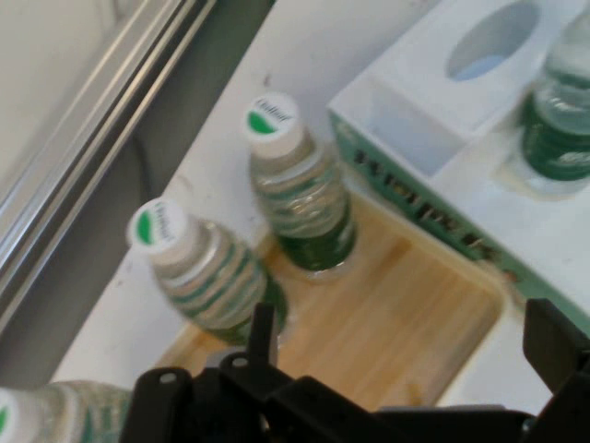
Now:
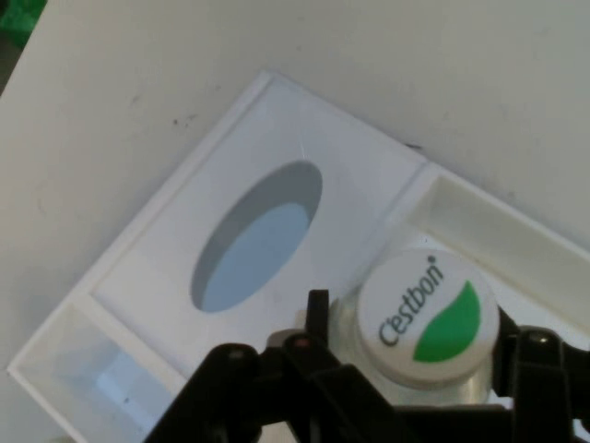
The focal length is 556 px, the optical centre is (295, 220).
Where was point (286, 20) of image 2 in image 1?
out of view
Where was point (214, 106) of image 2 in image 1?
out of view
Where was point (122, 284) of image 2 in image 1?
[402, 65]
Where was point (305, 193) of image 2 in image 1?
[518, 31]
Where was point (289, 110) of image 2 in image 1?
out of view
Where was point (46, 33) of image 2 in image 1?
out of view
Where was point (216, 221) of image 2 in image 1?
[463, 35]
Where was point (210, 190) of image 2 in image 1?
[459, 17]
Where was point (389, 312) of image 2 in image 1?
out of view
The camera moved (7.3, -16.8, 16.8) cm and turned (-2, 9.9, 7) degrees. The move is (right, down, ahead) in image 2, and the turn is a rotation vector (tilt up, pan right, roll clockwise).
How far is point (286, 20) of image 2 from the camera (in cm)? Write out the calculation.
In image 1: out of view, so can't triangulate
Estimated depth: about 40.9 cm
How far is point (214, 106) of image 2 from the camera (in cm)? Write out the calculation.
In image 1: out of view, so can't triangulate
Estimated depth: about 39.0 cm
